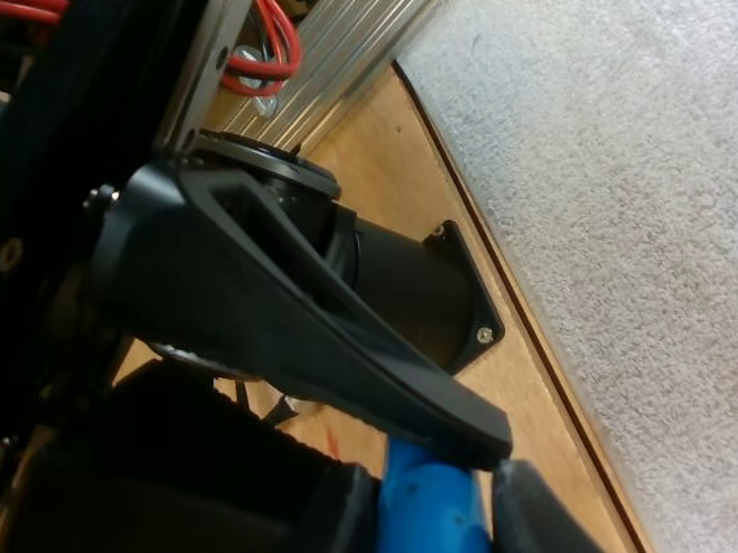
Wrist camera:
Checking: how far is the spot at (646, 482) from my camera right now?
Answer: That's 31.7 cm.
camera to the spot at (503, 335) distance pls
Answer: 38.5 cm or so.
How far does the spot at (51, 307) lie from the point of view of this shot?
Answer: Around 13.1 cm.
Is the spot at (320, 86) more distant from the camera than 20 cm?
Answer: yes
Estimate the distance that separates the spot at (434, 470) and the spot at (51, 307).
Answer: Roughly 6.7 cm in a straight line.
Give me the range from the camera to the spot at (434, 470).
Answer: Somewhere near 11.4 cm.
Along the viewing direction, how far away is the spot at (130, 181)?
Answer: Depth: 12.1 cm.
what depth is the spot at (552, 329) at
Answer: About 36.6 cm from the camera.
